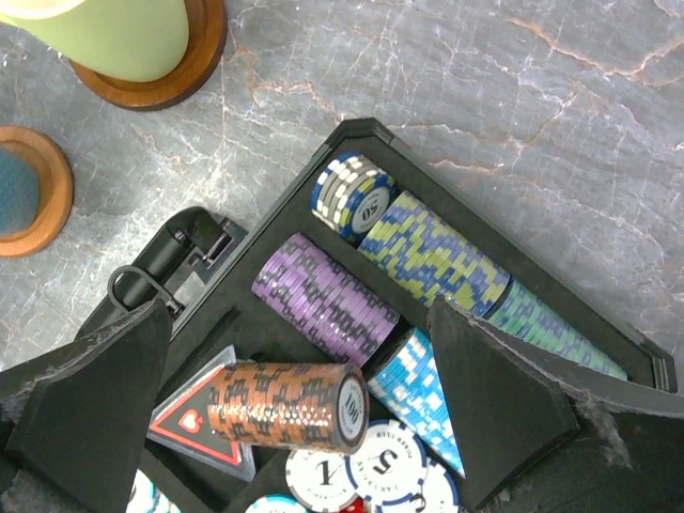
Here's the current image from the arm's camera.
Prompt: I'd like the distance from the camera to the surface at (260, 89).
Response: around 29.7 cm

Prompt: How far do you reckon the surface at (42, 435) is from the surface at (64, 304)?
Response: around 26.6 cm

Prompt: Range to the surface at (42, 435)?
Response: around 7.2 cm

